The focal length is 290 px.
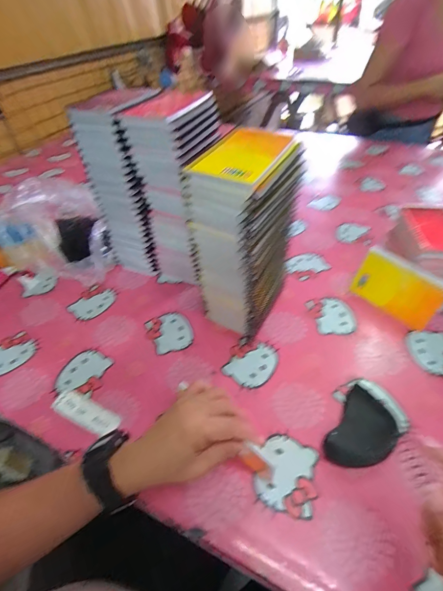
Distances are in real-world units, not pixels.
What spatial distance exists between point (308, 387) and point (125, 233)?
41.2cm

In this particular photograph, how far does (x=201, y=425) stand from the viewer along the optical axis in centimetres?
27.2

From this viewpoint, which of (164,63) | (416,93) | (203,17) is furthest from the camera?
(164,63)

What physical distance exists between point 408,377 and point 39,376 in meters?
0.550

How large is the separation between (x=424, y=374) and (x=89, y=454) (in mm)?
442

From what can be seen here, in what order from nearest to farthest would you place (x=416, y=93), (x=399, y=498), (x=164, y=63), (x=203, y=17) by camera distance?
(x=399, y=498), (x=416, y=93), (x=203, y=17), (x=164, y=63)

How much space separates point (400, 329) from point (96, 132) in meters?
0.559

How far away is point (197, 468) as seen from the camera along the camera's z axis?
0.884ft

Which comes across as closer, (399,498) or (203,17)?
(399,498)

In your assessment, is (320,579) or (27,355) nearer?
(320,579)

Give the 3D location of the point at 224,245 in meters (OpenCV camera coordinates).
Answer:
(0.004, -0.063, 0.366)

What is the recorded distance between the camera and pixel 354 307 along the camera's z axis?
0.511 metres

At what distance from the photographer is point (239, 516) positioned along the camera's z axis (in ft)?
1.056

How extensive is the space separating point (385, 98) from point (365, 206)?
591 millimetres

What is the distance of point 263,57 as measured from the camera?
84.72 inches

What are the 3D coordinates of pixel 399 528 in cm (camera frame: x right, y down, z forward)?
(18.5, 24.2, 30.3)

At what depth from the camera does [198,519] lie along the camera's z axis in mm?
321

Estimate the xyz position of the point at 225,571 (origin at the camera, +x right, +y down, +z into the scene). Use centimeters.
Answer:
(0.6, 39.2, 41.5)

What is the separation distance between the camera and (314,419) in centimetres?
38.4

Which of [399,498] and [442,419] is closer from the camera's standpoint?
[399,498]

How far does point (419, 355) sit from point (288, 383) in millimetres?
206

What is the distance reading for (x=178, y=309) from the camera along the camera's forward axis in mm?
528

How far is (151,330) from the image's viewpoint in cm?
49.7
